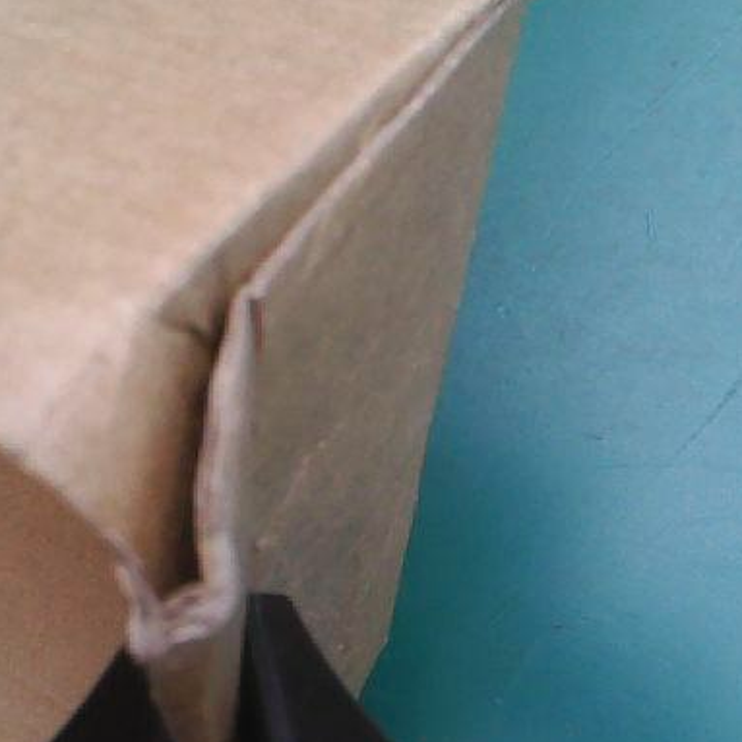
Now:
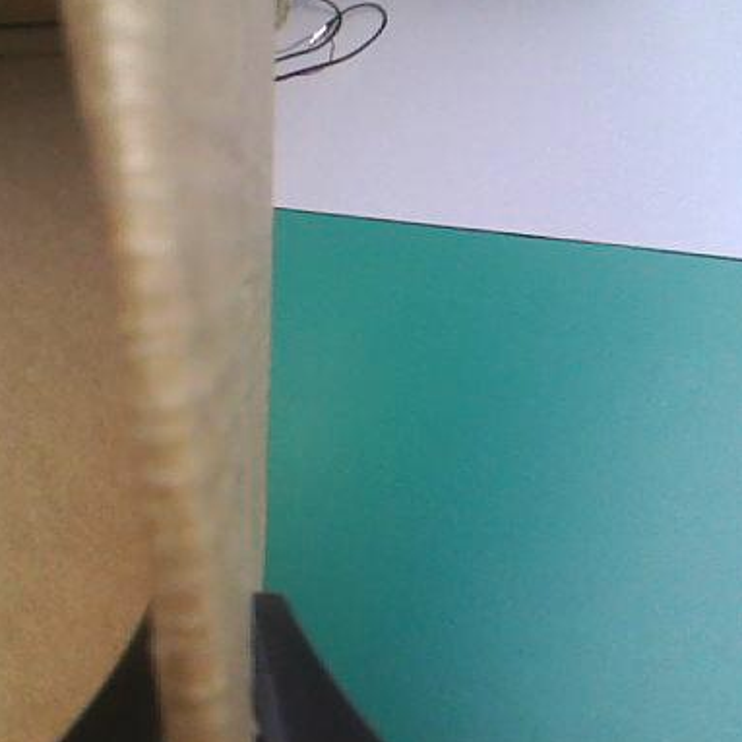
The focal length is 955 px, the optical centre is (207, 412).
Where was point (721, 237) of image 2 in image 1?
out of view
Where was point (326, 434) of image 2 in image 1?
out of view
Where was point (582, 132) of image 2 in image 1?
out of view
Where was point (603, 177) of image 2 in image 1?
out of view
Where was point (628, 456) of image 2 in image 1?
out of view
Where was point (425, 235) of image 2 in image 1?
out of view
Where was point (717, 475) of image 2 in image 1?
out of view
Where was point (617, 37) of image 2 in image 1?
out of view
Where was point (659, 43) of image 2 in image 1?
out of view
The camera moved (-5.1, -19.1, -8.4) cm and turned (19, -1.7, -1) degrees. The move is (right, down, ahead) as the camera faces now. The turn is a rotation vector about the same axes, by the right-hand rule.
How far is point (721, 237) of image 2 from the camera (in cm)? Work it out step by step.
In image 1: out of view, so can't triangulate
Estimated depth ≈ 53.1 cm
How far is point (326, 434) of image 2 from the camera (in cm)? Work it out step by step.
In image 1: out of view, so can't triangulate
Estimated depth ≈ 57.1 cm
